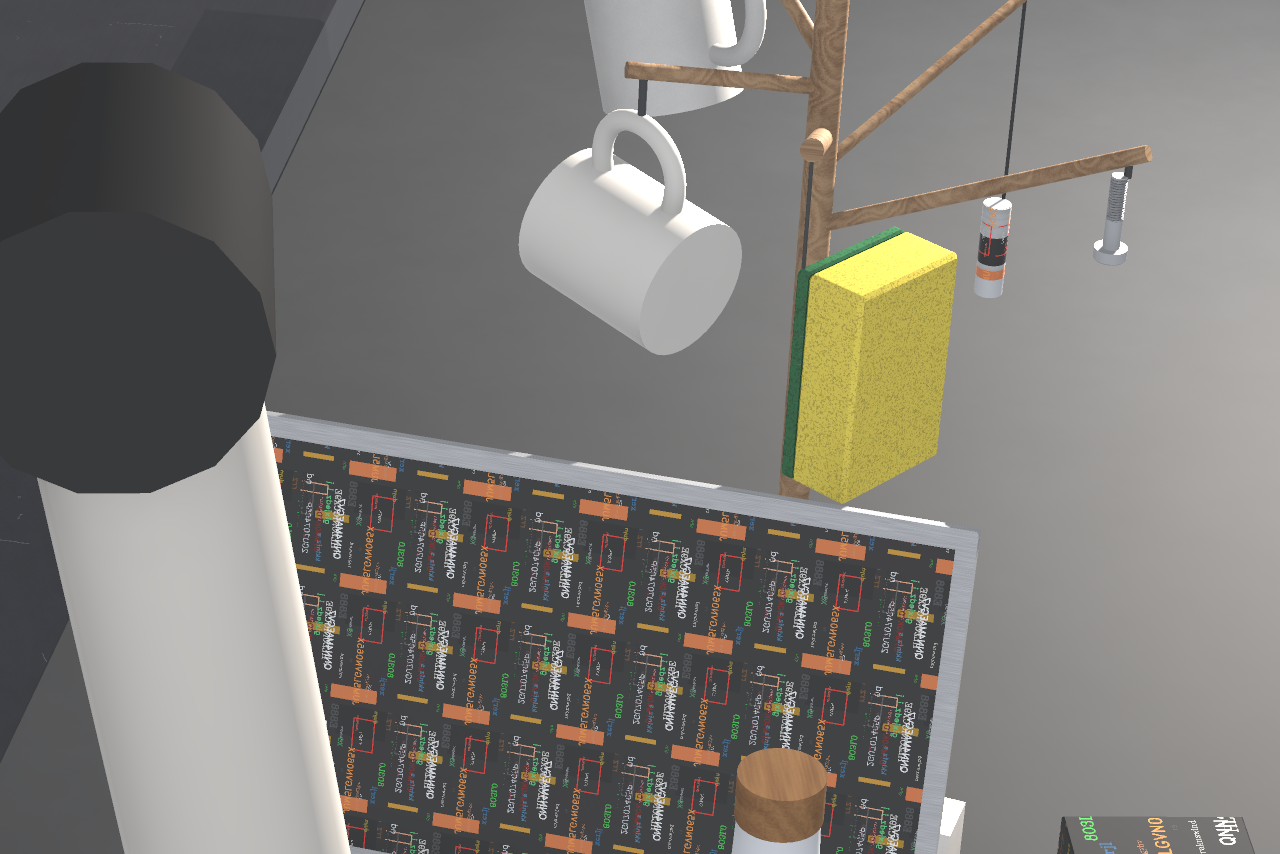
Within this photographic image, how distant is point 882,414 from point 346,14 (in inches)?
57.64

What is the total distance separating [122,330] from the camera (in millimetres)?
930

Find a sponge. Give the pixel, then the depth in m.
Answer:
(868, 363), 1.495 m

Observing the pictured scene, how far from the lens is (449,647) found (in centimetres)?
153.8

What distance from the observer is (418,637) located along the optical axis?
60.65 inches

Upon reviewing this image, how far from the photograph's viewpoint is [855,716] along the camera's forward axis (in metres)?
1.50

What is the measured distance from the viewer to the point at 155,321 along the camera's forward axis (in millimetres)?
930

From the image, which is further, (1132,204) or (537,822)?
(1132,204)

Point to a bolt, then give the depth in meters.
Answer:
(1113, 224), 1.551 meters

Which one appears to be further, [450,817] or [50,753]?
[50,753]

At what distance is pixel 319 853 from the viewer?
3.470 ft

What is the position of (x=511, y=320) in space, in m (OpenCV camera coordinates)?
(-0.076, -0.063, 2.057)

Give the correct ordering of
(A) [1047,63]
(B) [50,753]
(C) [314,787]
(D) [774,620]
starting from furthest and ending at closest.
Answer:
(A) [1047,63] → (B) [50,753] → (D) [774,620] → (C) [314,787]

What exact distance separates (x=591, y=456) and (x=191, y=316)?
3.279 feet

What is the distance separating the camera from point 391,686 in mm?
1549

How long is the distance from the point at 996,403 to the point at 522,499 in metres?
0.55

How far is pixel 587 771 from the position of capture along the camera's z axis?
1.54 m

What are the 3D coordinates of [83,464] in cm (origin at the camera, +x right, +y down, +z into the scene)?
(-15.1, 1.0, 95.0)

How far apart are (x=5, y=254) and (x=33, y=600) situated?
1.62 metres
